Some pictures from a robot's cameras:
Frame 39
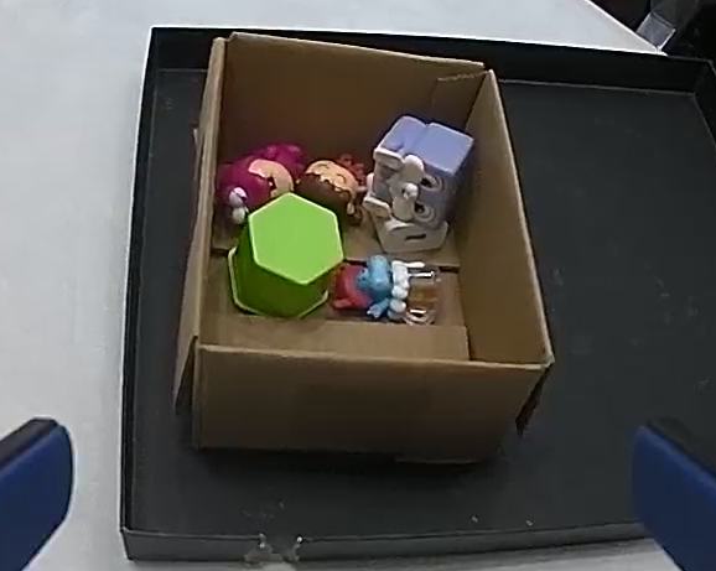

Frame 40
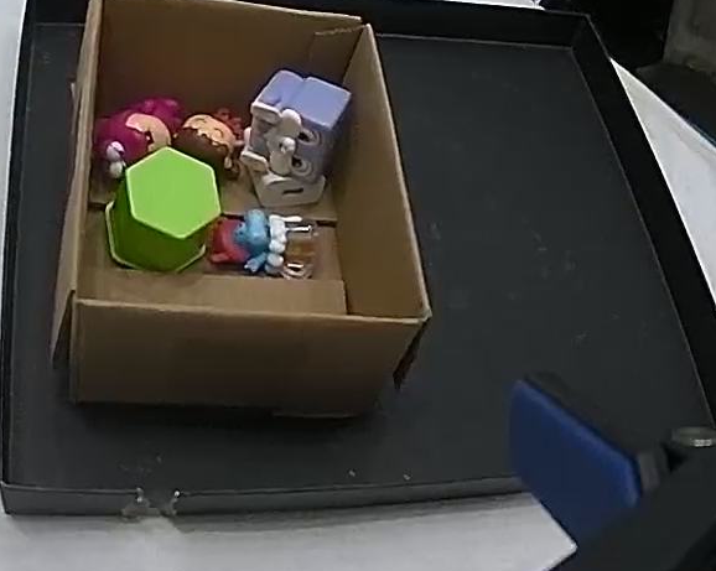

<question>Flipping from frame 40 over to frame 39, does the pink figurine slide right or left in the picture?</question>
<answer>right</answer>
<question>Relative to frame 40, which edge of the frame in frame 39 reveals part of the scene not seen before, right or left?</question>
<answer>left</answer>
